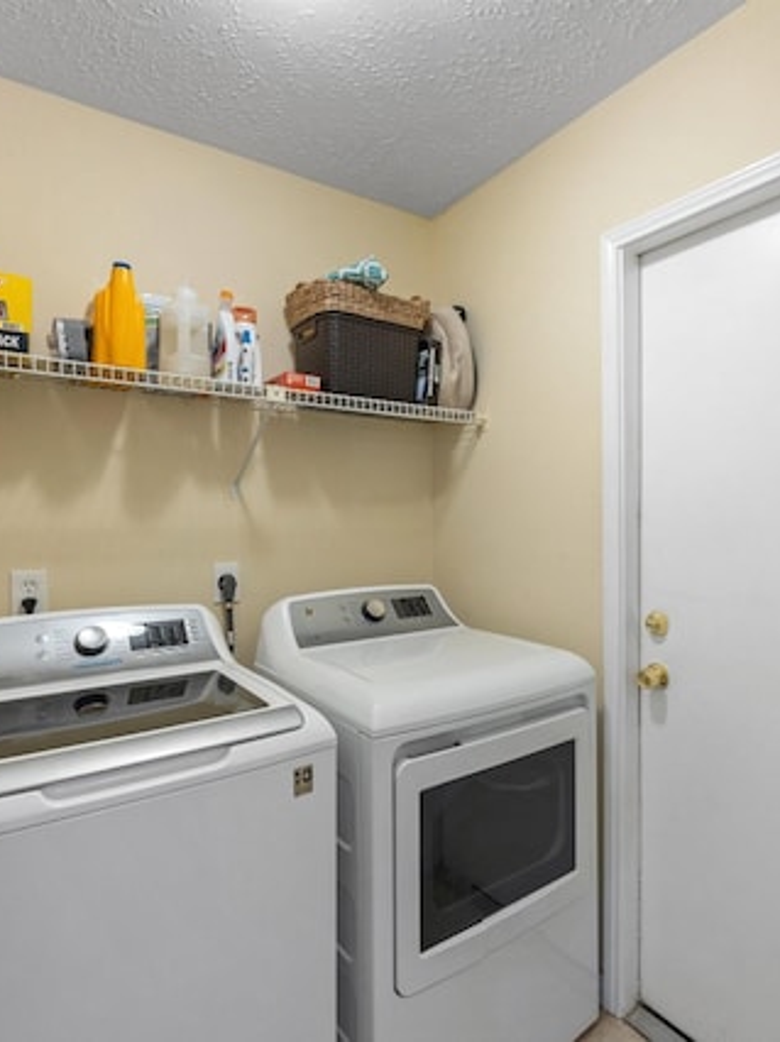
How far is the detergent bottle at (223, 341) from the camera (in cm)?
172.0
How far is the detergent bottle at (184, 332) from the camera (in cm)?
168.0
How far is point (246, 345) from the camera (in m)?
1.753
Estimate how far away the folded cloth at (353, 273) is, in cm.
189.6
